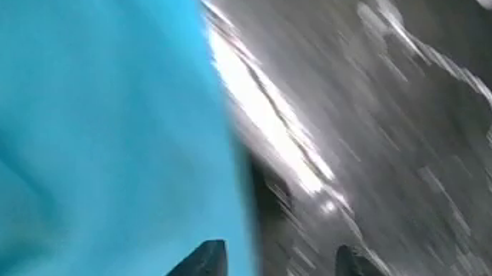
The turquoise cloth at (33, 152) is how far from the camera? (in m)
Its depth is about 0.142 metres.
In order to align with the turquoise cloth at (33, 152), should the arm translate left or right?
Left, I think.
